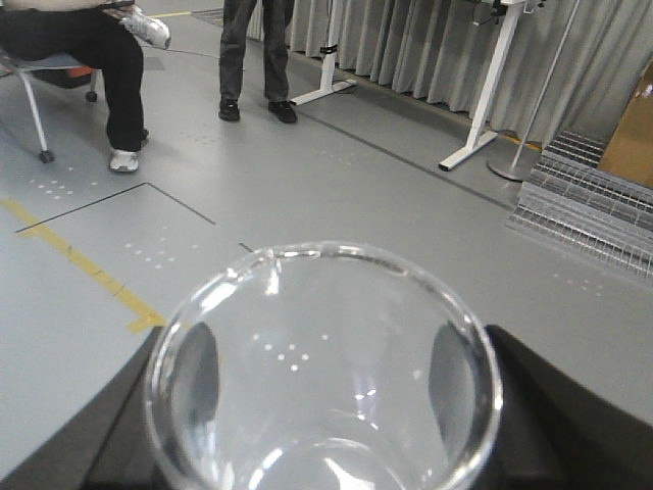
Query: How far is the spot at pixel x=348, y=196 from me, looking through this camera?
Result: 2.32m
Query: What's the depth of the spot at pixel x=610, y=153 in this frame?
Result: 2.34m
Query: How far is the spot at pixel x=420, y=146 from me, looking through this camera?
Result: 2.88m
Query: Tell me the distance between the camera and the spot at pixel x=511, y=350.
Result: 0.11m
Query: How much distance separates the camera from the spot at pixel x=70, y=203?
Result: 1.98m
Query: distance camera the spot at pixel x=88, y=468
Result: 0.07m
Query: depth of the spot at pixel x=67, y=130
Result: 2.47m
Query: Tell me how far it is between the spot at pixel x=88, y=468 and the spot at pixel x=348, y=196.
Result: 2.25m
